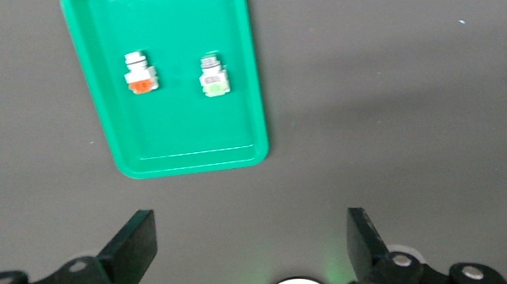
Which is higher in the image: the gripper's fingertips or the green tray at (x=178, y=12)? the green tray at (x=178, y=12)
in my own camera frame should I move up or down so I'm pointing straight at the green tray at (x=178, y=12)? up
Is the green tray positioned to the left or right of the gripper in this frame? left
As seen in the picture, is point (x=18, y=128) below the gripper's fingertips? no
